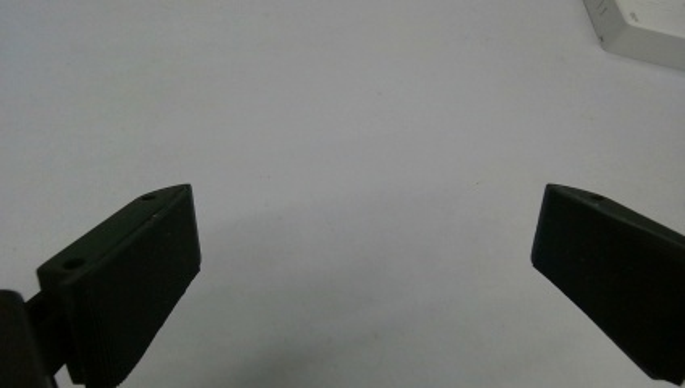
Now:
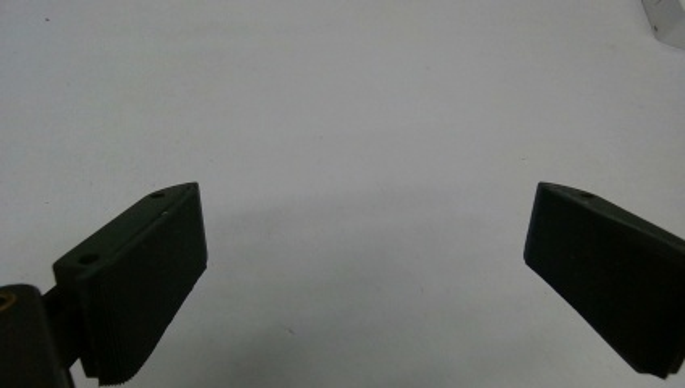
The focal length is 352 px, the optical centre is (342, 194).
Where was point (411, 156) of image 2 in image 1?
[363, 187]
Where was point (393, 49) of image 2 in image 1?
[343, 74]
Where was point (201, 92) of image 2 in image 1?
[139, 137]
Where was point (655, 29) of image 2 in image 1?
[601, 40]
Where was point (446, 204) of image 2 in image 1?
[401, 237]
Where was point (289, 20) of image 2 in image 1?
[235, 50]
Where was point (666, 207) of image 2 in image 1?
hidden
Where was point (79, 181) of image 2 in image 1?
[1, 248]
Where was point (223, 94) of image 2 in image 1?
[164, 137]
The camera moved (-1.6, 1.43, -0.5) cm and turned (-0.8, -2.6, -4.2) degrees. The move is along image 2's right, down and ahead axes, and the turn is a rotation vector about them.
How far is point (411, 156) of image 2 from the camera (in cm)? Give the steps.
In image 1: (363, 187)
Lens distortion: small
Without the rotation = (363, 187) rotated by (0.8, 2.6, 4.2) degrees = (380, 184)
Disparity in x = 380 - 411 = -31 px
Pixels from centre = 380 - 342 = 38 px
Depth = (focal length * move right - pixels from centre * move ahead) / disparity = (352 * (-1.6) - 38 * (-0.5)) / (-31) = (-563.2 - (-19)) / (-31) = -544.2 / (-31) = 17.6 cm
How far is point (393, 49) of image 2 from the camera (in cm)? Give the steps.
In image 1: (343, 74)
Lens distortion: small
Without the rotation = (343, 74) rotated by (0.8, 2.6, 4.2) degrees = (368, 69)
Disparity in x = 368 - 393 = -25 px
Pixels from centre = 368 - 342 = 26 px
Depth = (focal length * move right - pixels from centre * move ahead) / disparity = (352 * (-1.6) - 26 * (-0.5)) / (-25) = (-563.2 - (-13)) / (-25) = -550.2 / (-25) = 22.0 cm
